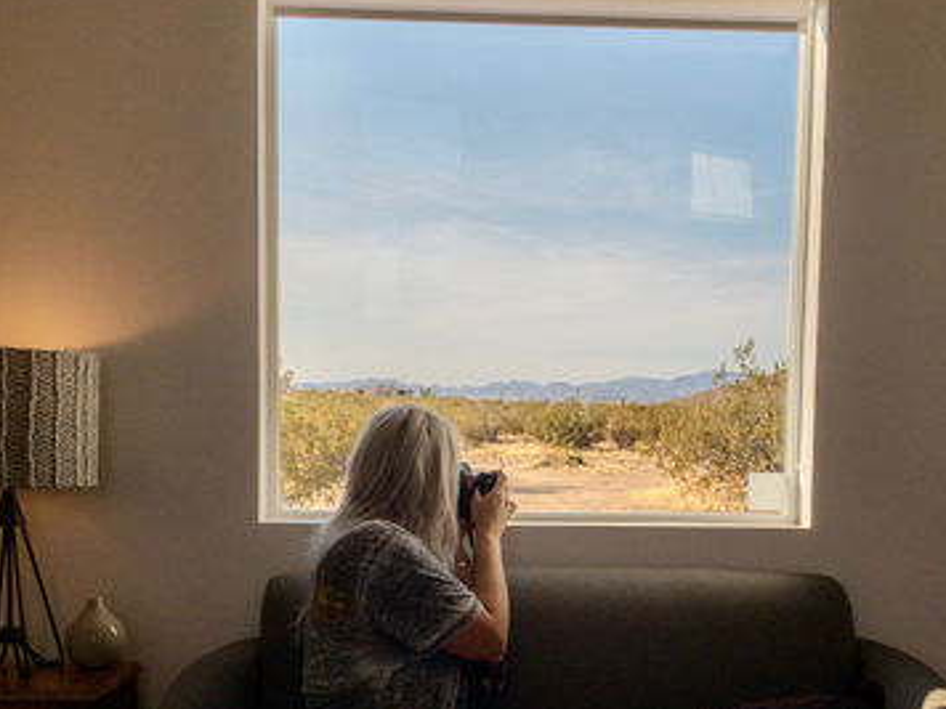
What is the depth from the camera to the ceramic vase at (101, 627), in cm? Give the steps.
Edges: (98, 595), (97, 668)
True span across the line of sight ≈ 19.0 cm
Apparent span = sqrt((98 - 97)^2 + (668 - 595)^2) = 73 px
Focal length ≈ 800 px
Distance = focal length * true span / apparent span = 800 * 19.0 / 73 = 208.2 cm
